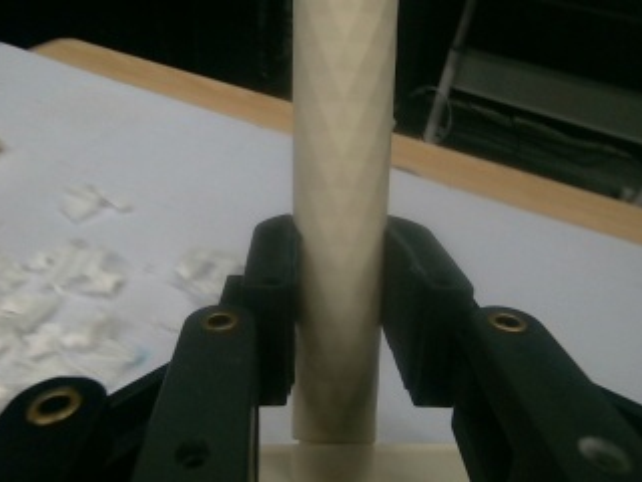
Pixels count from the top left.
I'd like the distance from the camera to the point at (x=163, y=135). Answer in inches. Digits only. 16.6
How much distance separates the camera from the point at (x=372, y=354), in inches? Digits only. 4.0
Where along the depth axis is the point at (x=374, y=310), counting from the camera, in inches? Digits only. 3.8
